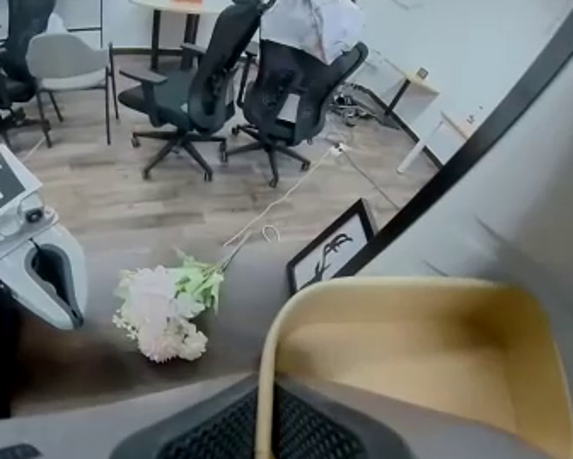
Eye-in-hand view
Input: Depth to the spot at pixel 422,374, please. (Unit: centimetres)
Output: 12.9 centimetres
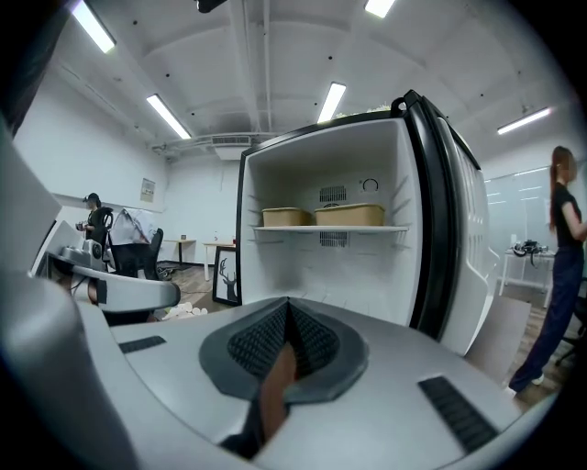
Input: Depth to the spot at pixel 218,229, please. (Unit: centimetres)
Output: 330.0 centimetres
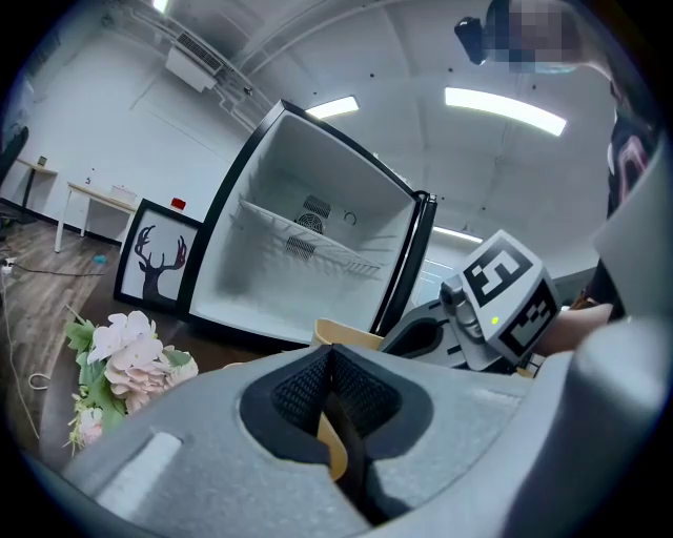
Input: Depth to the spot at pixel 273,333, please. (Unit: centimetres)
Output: 28.3 centimetres
